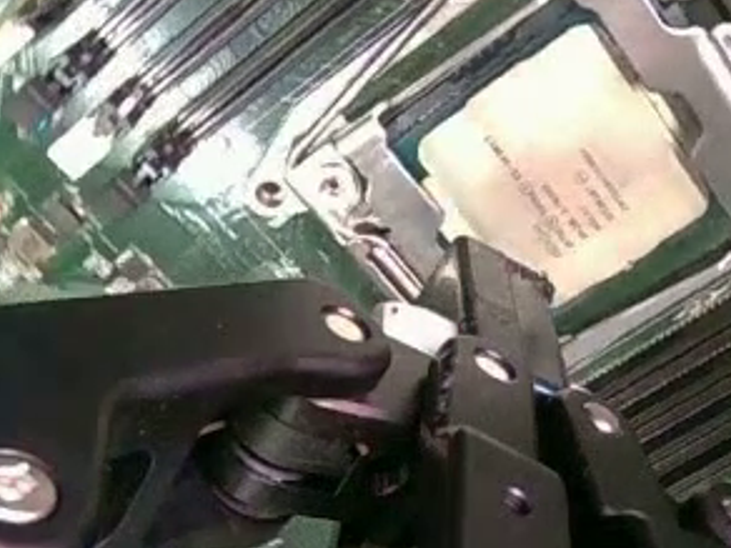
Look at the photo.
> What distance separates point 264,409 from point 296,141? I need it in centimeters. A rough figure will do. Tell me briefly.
About 9cm.
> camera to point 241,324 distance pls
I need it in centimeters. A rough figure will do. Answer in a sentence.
That's 11cm.
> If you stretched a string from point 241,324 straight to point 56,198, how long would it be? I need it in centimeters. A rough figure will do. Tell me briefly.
Approximately 10cm.
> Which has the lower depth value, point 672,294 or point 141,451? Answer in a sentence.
It looks like point 141,451 is nearer.
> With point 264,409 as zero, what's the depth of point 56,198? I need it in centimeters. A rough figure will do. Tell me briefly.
by 9cm
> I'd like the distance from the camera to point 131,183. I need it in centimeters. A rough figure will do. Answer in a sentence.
It's 17cm away.
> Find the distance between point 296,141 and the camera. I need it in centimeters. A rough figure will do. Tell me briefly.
Depth: 19cm.
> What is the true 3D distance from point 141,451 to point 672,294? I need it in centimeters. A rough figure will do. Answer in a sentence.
It comes to 13cm.
